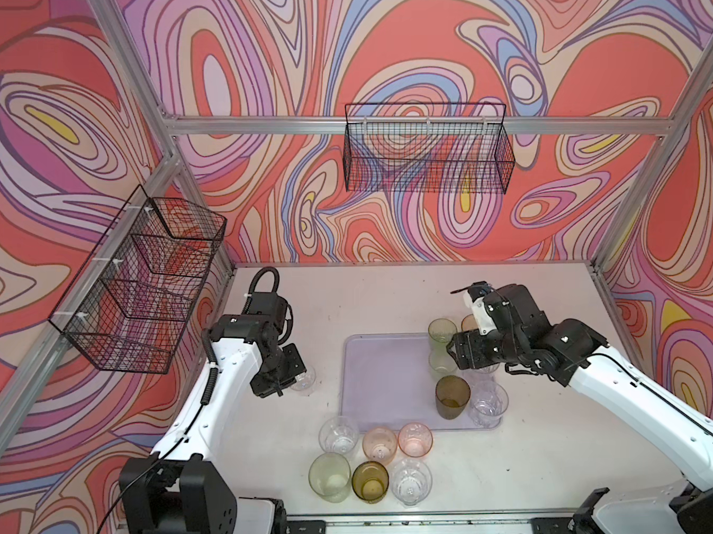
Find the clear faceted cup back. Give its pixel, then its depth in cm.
(490, 403), 92.0 cm
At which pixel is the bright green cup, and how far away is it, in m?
(442, 329), 0.980 m
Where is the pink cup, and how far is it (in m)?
(415, 439), 0.870 m
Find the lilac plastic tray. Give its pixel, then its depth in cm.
(386, 379), 96.3 cm
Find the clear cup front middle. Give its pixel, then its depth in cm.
(412, 479), 82.4 cm
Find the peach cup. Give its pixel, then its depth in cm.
(380, 443), 86.2 cm
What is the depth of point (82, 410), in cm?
69.5
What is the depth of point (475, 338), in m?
0.673
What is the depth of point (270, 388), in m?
0.715
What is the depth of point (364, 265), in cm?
126.0
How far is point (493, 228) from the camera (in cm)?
117.7
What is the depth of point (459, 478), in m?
0.832
